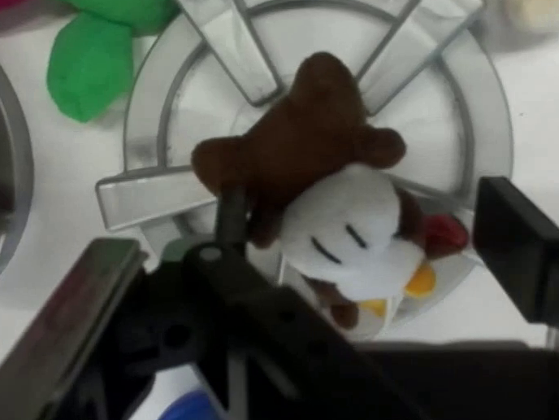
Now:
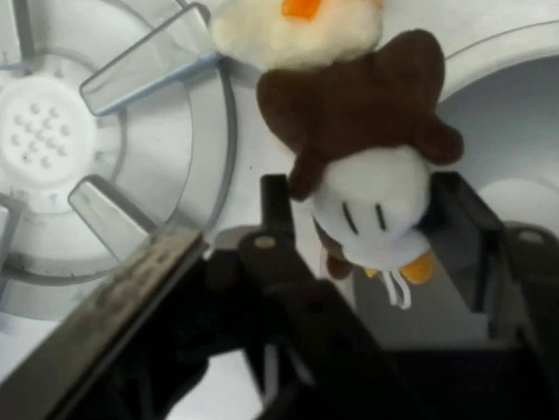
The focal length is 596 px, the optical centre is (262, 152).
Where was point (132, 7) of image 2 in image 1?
[357, 0]
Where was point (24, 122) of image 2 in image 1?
hidden
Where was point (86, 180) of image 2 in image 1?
hidden
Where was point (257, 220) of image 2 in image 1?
[546, 167]
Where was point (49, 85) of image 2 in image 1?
hidden
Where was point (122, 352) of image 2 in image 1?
on the gripper
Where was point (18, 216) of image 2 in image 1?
hidden
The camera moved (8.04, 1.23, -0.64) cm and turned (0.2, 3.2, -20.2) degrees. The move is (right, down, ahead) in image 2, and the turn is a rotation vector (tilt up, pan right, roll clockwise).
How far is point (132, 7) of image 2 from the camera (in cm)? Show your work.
Same point in image 1: (357, 0)
Lens distortion: small
Corrected for the turn = (357, 0) rotated by (-0.2, -3.2, 20.2) degrees = (369, 40)
Parallax in x = 369 - 132 = 237 px
Pixels from centre = 369 - 262 = 107 px
Depth = (focal length * move right - pixels from centre * move ahead) / parallax = (596 * 8.04 - 107 * (-0.64)) / 237 = (4791.84 - (-68.48)) / 237 = 4860.32 / 237 = 20.5 cm
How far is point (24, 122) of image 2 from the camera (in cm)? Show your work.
Same point in image 1: hidden, so can't triangulate
Depth ~ 20.8 cm
